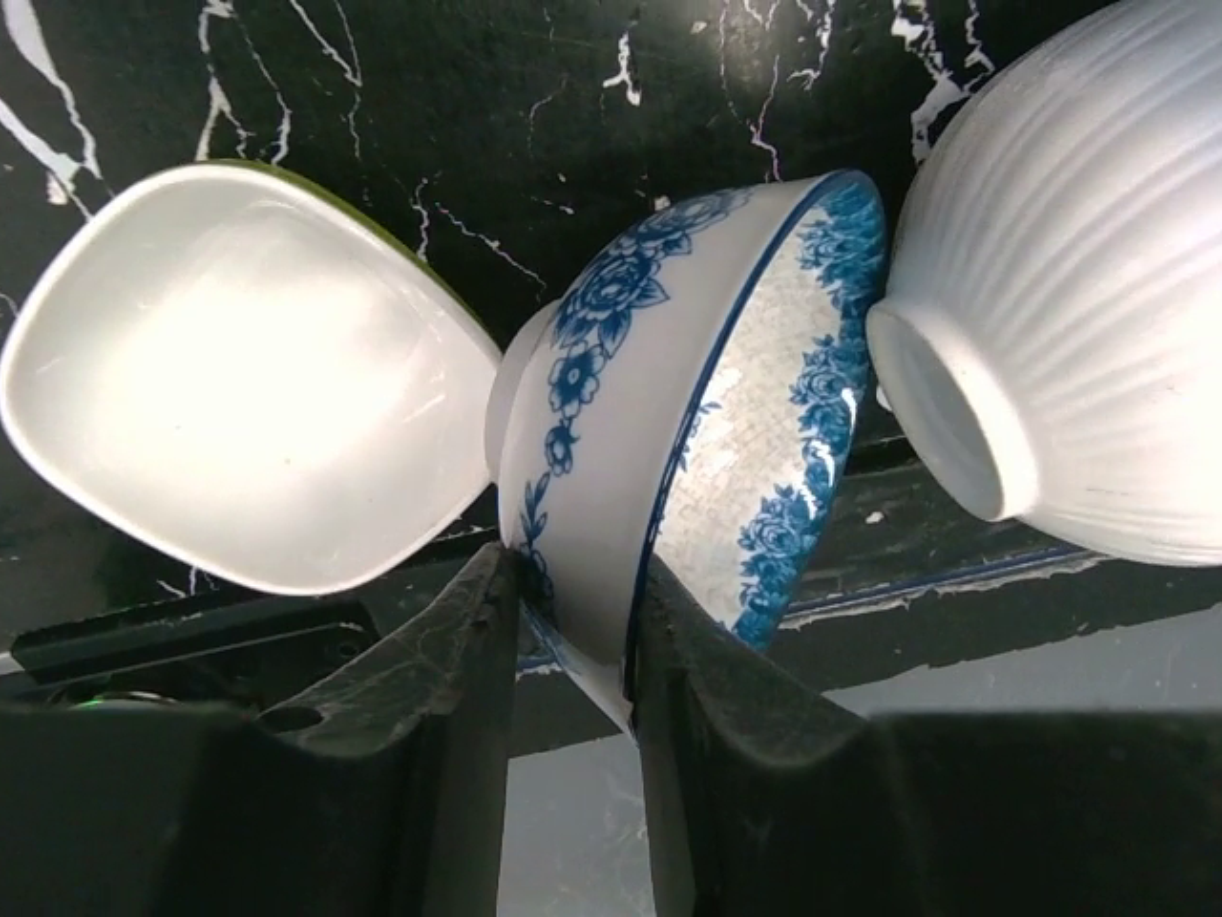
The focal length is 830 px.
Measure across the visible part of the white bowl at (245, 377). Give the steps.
Physical span ≈ 10.2 cm
Edge pixels: (62, 254), (455, 517)
Span in the image = √((455 - 62)² + (517 - 254)²) = 473 px
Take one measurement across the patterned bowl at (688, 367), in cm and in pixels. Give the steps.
Physical span ≈ 8.6 cm
Edge pixels: (586, 690), (743, 189)
Span in the image = √((743 - 586)² + (690 - 189)²) = 525 px
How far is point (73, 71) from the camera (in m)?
0.183
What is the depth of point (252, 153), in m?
0.199
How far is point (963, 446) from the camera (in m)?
0.168
